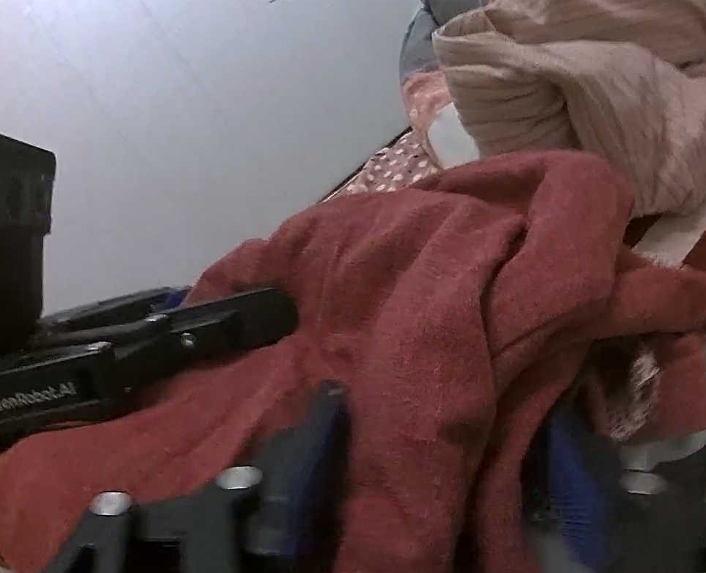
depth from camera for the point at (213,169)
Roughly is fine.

180 centimeters.

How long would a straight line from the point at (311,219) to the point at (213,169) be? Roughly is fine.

179 centimeters.

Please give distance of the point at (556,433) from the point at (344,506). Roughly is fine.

5 centimeters.

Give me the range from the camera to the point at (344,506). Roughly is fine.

10 centimeters.

